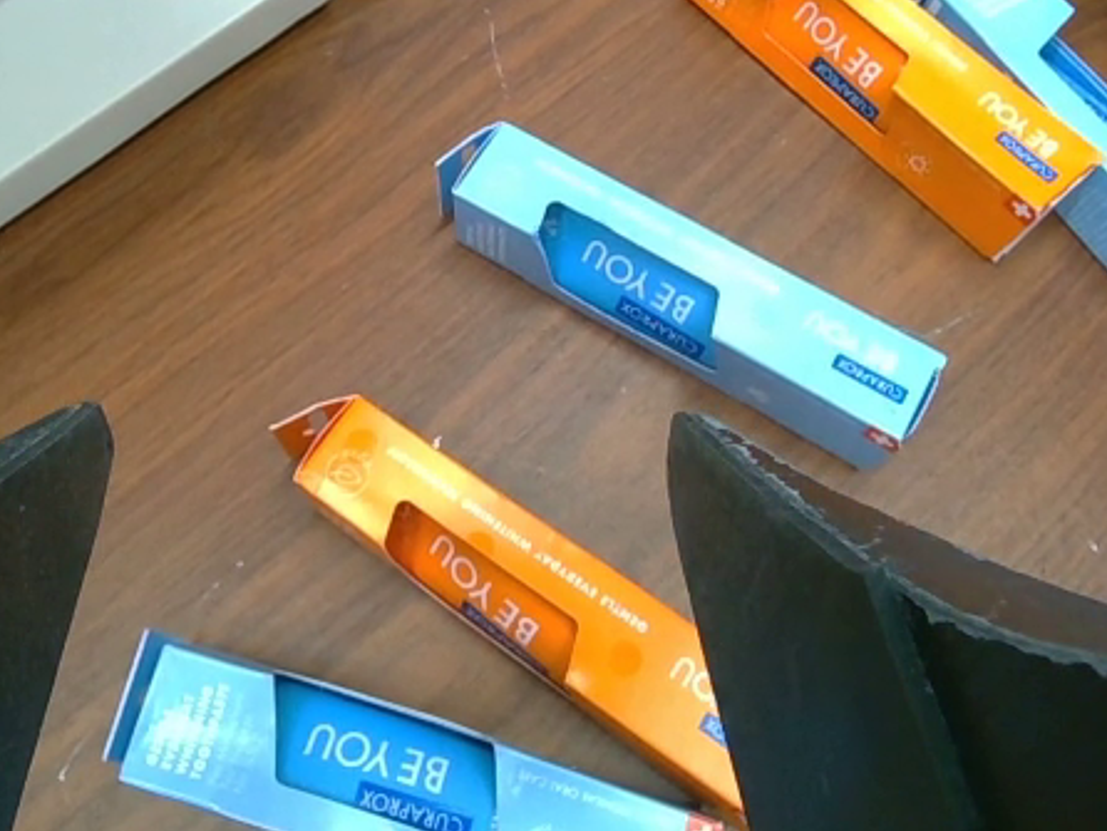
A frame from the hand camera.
**Question:** Is the blue carton at [845, 378] broader than 0.1 m? (Y/N)
**Answer:** N

**Question:** Measured from the orange carton at [959, 135], is the blue carton at [845, 378] up or down in the camera frame?
**Answer:** Down

